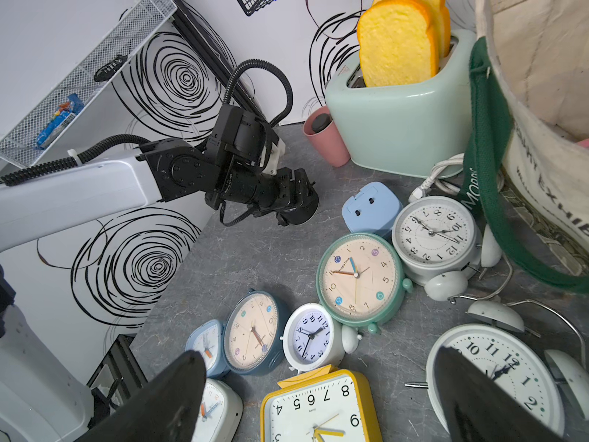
**Question:** If the camera pans steadily, which direction, right or left, keeps the canvas bag at (585, 214) in view the longest?
**Answer:** right

**Question:** Coming at the toaster at (401, 126) from the side opposite the gripper: is that from the left or right in the image?
**Answer:** right

